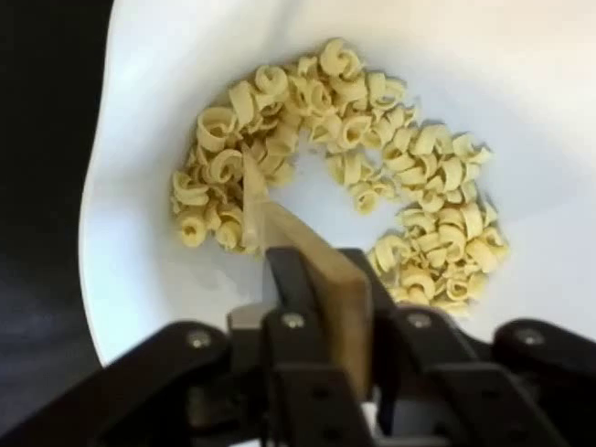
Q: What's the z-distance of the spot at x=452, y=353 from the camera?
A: 12.3 centimeters
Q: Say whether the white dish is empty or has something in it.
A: The white dish has some food pieces in it, but much of its surface is bare.
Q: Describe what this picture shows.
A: A black gripper holds a light wooden-looking tool over a white dish containing small, curly, pale yellow pieces that look like pasta.
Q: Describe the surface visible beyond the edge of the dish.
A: The surface beyond the dish is dark, nearly black.
